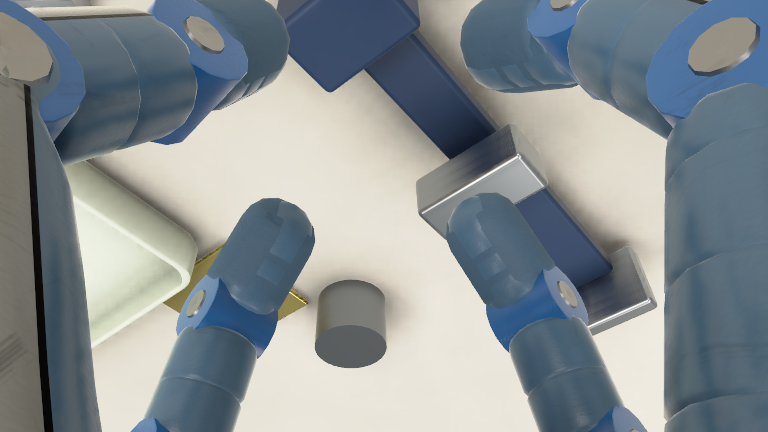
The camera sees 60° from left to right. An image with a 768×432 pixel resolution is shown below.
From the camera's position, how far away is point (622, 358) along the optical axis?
1.139ft

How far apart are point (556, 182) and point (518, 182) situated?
0.064m

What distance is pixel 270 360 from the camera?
343 millimetres

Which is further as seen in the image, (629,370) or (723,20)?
(629,370)

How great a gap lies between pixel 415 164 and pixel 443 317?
96 mm

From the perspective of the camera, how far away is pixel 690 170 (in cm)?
6.3

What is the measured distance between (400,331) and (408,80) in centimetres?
15.3

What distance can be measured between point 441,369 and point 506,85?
25.7 centimetres

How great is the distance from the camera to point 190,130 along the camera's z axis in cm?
10.3

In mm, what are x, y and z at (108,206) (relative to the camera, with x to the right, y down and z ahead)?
(-103, -4, 247)

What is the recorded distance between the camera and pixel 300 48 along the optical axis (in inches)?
7.46

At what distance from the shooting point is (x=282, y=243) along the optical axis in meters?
0.144

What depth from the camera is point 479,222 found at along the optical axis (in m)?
0.144

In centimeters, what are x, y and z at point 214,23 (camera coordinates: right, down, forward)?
(-2.6, -2.9, 10.0)

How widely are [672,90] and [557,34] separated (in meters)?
0.028

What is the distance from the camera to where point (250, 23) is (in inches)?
4.20

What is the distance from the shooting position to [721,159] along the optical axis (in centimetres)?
6.0

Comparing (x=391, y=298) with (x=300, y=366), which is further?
(x=300, y=366)

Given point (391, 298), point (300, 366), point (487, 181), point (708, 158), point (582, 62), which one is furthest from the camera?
point (300, 366)

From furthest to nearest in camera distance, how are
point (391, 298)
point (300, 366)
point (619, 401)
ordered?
1. point (300, 366)
2. point (391, 298)
3. point (619, 401)

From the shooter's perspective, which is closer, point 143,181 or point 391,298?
point 143,181

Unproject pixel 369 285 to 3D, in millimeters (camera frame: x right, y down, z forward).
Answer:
(-7, 32, 302)

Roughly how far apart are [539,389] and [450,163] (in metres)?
0.102
